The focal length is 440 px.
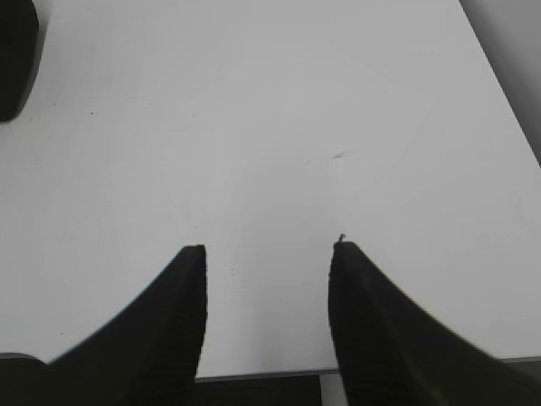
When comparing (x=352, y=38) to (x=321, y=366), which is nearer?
(x=321, y=366)

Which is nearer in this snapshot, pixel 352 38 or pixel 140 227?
pixel 140 227

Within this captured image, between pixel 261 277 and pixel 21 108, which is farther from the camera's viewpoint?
pixel 21 108

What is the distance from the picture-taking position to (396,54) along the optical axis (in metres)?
0.414

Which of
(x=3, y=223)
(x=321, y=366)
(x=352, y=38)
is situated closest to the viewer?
(x=321, y=366)

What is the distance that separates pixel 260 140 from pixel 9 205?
0.202m

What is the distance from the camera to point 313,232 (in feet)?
1.088

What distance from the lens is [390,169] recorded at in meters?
0.356

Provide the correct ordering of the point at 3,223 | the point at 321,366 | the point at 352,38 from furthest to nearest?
the point at 352,38 > the point at 3,223 > the point at 321,366

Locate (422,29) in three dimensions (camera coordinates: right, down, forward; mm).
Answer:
(149, -170, 430)

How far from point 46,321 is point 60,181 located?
4.38 inches

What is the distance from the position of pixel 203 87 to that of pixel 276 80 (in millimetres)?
67

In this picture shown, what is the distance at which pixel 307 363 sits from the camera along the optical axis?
28.9 cm

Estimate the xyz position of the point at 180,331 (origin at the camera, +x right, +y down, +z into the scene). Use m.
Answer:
(-0.018, 0.025, 0.089)

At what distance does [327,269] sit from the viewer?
0.318 metres

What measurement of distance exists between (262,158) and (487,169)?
0.179 meters

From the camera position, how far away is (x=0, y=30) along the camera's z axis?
0.378 meters

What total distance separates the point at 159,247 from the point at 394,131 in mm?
213

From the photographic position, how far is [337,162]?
1.182ft

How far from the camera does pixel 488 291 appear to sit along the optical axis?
308 mm

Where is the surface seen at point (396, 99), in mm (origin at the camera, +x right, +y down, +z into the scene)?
(111, -91, 389)

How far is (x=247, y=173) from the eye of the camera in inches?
14.06

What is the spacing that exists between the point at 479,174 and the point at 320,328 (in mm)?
178
